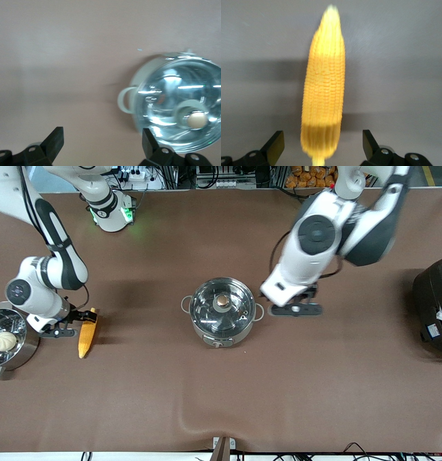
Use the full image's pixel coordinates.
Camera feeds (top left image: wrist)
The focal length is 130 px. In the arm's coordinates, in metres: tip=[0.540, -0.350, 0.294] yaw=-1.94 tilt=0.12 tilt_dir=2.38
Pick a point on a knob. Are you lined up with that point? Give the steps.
Knob: at (197, 120)
Where the gripper would land: (112, 85)
Offset right in the image ≈ 0.180 m
Offset up in the image ≈ -0.035 m
Image right, in the arm's axes = (cos(yaw), sin(yaw)) = (cos(-1.94), sin(-1.94)) = (-0.361, -0.933)
Image up, in the arm's axes = (-sin(yaw), cos(yaw)) = (0.933, -0.361)
Move = offset right * image right + offset up * image up = 0.180 * (-0.361, -0.933) + (-0.035) * (0.933, -0.361) = (-0.098, -0.155) m
Target = tip + move = (0.540, -0.350) + (-0.098, -0.155) = (0.442, -0.505) m
Length of the move = sqrt((-0.098)^2 + (-0.155)^2) = 0.183 m
Lined up (within 0.02 m)? 0.183 >= 0.02, so no
